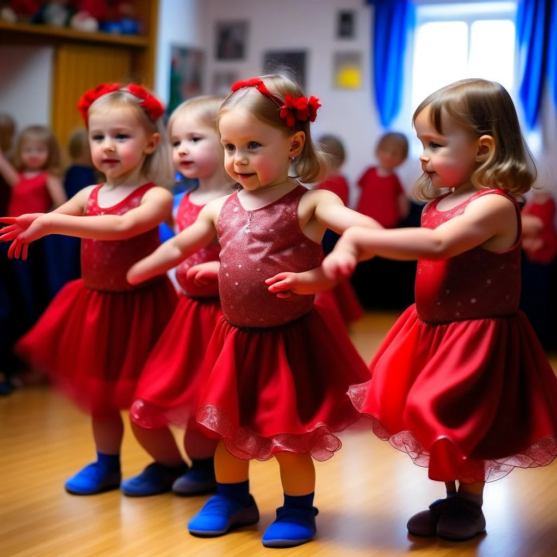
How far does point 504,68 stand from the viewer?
7297 mm

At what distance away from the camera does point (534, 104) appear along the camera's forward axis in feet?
22.8

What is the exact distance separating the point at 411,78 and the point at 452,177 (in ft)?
19.0

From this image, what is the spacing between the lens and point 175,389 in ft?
7.67

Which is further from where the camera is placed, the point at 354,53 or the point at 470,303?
the point at 354,53

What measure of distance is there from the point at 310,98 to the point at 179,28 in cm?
582

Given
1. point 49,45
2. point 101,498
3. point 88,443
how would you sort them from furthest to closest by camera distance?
point 49,45, point 88,443, point 101,498

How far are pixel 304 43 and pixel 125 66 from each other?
1.84m

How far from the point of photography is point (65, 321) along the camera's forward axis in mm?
2607

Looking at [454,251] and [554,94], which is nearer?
[454,251]

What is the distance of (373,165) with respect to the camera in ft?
24.9

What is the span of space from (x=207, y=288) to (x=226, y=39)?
20.1ft

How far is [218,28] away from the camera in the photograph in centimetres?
814

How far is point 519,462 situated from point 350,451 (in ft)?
3.62

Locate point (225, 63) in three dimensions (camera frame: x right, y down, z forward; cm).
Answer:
(-50, -204, 813)

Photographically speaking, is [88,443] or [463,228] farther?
[88,443]

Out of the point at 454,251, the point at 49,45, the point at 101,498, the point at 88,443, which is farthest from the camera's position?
the point at 49,45

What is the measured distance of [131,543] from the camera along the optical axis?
2107 mm

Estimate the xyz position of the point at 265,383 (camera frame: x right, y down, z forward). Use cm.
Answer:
(-3, 26, 211)

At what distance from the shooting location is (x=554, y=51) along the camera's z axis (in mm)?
6875

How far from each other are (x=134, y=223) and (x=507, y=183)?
103 centimetres

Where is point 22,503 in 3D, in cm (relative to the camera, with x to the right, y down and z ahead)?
(-72, 63, 240)

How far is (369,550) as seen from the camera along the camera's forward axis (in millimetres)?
2062
